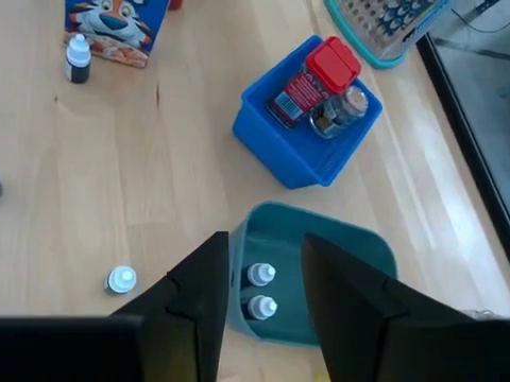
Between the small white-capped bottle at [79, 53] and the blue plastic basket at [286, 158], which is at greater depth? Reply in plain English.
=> Of the two, the small white-capped bottle at [79, 53] and the blue plastic basket at [286, 158], the farther is the blue plastic basket.
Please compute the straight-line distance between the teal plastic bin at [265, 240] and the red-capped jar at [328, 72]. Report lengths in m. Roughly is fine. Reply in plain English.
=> The straight-line distance between the teal plastic bin at [265, 240] and the red-capped jar at [328, 72] is 0.17 metres.
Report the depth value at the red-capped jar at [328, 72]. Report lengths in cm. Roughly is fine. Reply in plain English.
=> The distance from the camera to the red-capped jar at [328, 72] is 32 centimetres.
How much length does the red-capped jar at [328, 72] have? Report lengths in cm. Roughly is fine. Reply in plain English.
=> At its longest, the red-capped jar at [328, 72] measures roughly 10 centimetres.
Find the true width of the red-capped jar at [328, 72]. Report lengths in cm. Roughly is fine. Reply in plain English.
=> The real width of the red-capped jar at [328, 72] is roughly 4 centimetres.
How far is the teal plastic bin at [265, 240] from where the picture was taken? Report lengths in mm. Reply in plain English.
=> Looking through the camera, the teal plastic bin at [265, 240] is about 322 millimetres away.
